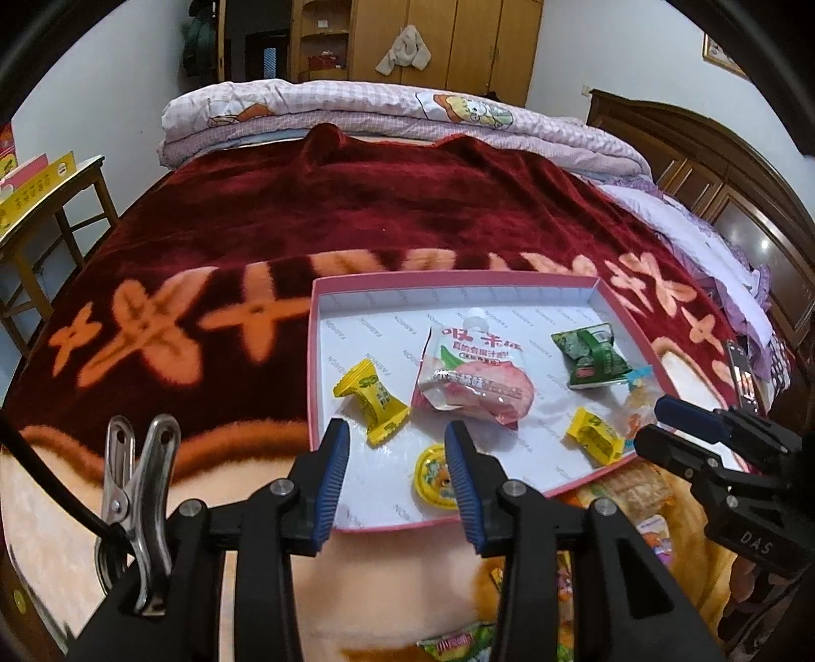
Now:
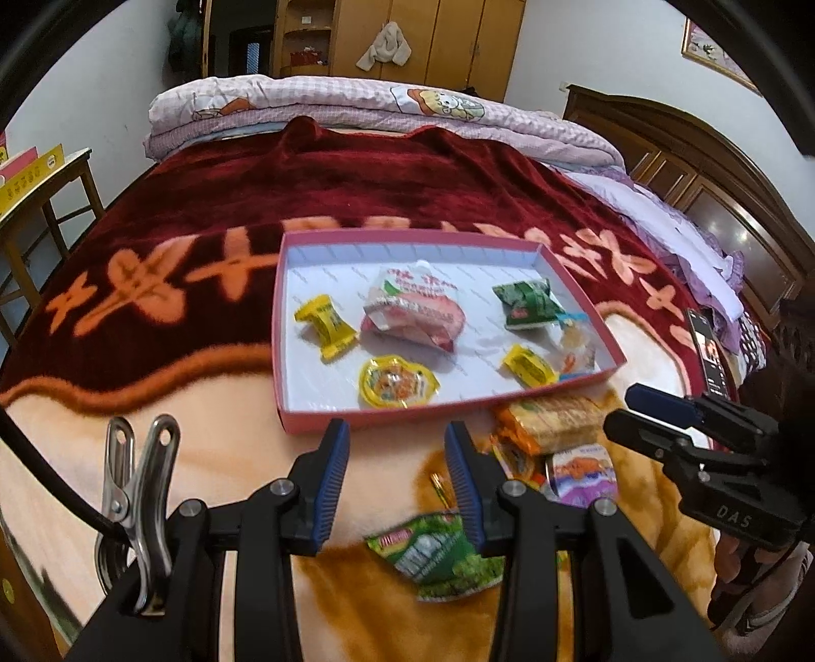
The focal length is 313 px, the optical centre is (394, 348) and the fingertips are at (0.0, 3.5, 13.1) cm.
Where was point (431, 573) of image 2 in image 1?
out of view
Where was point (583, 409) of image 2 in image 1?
[648, 482]
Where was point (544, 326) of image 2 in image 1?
[609, 384]
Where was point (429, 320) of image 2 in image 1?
[495, 398]
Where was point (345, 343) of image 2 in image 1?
[395, 424]
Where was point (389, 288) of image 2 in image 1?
[447, 357]
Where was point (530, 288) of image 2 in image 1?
[596, 342]
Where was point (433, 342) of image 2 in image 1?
[497, 421]
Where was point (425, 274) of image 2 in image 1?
[483, 330]
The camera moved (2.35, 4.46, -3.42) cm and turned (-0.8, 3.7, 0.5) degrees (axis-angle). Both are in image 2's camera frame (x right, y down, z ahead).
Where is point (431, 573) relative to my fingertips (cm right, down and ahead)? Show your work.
Match in image 1: out of view, so can't triangulate
Depth by eye ≈ 11.3 cm
Right of the camera ≈ 1.7 cm
Down from the camera ≈ 10.1 cm
From the fingertips = (right, down, depth) − fingertips = (1.7, 10.1, 11.3) − (0.0, 3.5, 13.1) = (1.7, 6.6, -1.8) cm
Between the fingers? no
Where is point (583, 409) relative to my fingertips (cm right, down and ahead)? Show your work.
Match in image 1: (648, 482)
Lens distortion: too large to triangulate
Depth by eye ≈ 19.0 cm
Right of the camera ≈ 13.4 cm
Down from the camera ≈ 4.4 cm
From the fingertips = (right, down, depth) − fingertips = (13.4, 4.4, 19.0) − (0.0, 3.5, 13.1) = (13.4, 0.9, 5.9) cm
Between the fingers? no
